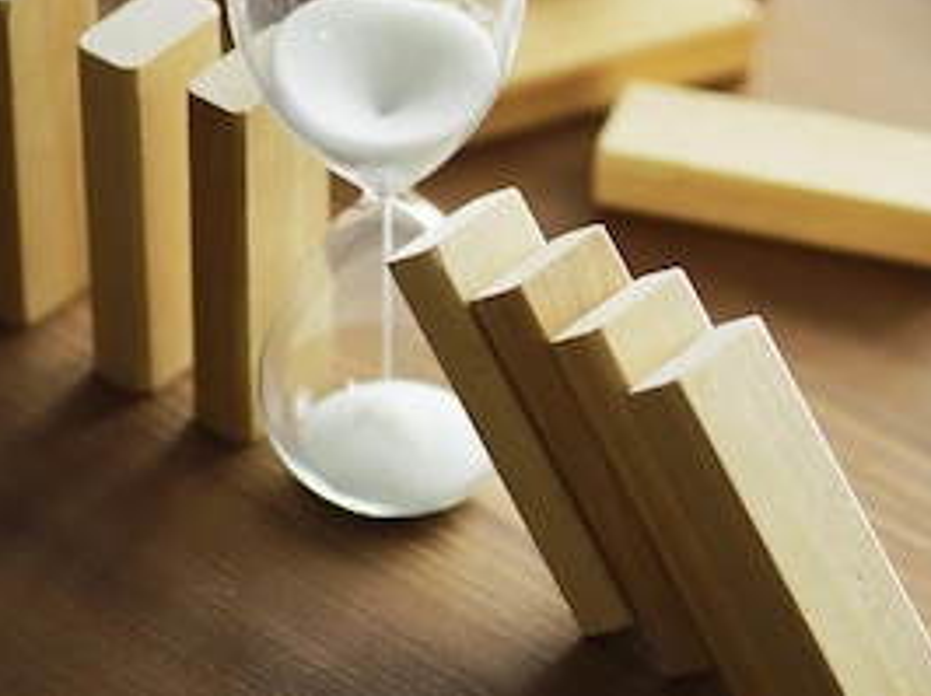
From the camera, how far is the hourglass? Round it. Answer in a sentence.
From where the picture was taken, the hourglass is about 73 centimetres away.
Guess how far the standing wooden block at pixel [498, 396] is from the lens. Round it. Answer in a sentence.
Seen from the camera, the standing wooden block at pixel [498, 396] lies at a depth of 73 centimetres.
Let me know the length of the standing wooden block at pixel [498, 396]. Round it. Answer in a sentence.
The estimated length of the standing wooden block at pixel [498, 396] is 7 centimetres.
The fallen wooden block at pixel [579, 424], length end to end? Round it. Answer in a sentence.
The longest visible dimension of the fallen wooden block at pixel [579, 424] is 7 centimetres.
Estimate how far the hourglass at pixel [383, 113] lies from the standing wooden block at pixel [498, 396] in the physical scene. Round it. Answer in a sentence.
The real-world distance between the standing wooden block at pixel [498, 396] and the hourglass at pixel [383, 113] is approximately 5 centimetres.
